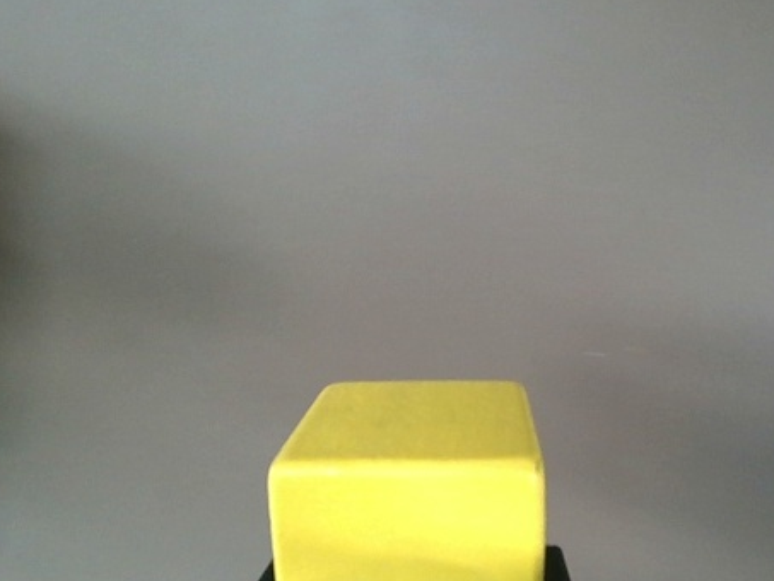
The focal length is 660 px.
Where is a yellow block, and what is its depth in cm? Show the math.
Pixel: (405, 484)
Edge pixels: (272, 536), (544, 536)
Span in pixels = 544 - 272 = 272 px
True span ≈ 4.9 cm
Depth = focal length · true span / span in pixels = 660 · 4.9 / 272 = 11.9 cm
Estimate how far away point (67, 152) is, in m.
0.468
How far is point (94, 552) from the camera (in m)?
0.555
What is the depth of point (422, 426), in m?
0.135
